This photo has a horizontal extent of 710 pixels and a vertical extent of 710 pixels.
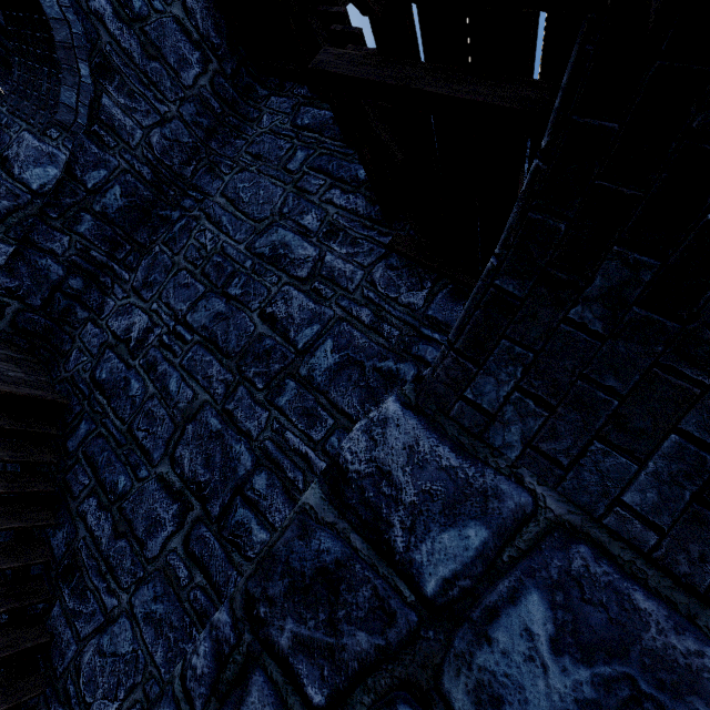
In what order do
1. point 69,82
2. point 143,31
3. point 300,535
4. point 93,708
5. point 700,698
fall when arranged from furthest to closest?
point 143,31, point 69,82, point 93,708, point 300,535, point 700,698

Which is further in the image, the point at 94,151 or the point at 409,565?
the point at 94,151

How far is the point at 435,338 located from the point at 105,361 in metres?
4.69

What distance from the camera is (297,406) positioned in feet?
12.5

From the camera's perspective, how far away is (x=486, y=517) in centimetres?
147

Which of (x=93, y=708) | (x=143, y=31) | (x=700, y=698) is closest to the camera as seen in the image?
(x=700, y=698)

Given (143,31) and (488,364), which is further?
(143,31)

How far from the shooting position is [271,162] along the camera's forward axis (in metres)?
5.28

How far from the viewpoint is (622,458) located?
1348 mm

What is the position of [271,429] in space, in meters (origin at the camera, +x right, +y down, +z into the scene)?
(-0.90, 0.81, 3.82)

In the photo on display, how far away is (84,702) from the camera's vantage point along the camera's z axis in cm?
355

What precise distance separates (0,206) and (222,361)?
339 centimetres

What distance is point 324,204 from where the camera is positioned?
15.2 feet

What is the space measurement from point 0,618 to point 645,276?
7001 mm

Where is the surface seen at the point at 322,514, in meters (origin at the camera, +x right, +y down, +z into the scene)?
(-0.16, 0.77, 1.71)

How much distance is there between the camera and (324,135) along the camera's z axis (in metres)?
5.06

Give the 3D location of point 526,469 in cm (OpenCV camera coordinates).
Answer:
(71, 48, 147)

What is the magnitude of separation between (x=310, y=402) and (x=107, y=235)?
180 inches

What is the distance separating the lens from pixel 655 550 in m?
1.25

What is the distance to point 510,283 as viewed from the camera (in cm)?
156

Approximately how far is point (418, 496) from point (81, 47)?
6318 millimetres

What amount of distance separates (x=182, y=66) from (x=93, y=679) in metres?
7.72
